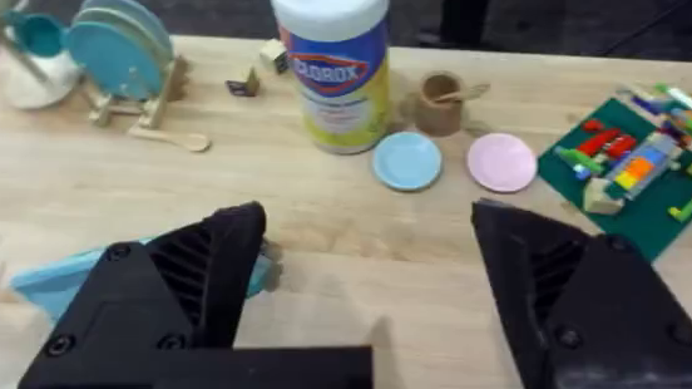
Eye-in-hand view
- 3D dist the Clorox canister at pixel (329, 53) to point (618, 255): 33 centimeters
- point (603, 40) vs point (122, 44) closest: Point (122, 44)
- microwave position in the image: No microwave visible
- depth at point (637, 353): 10 centimeters
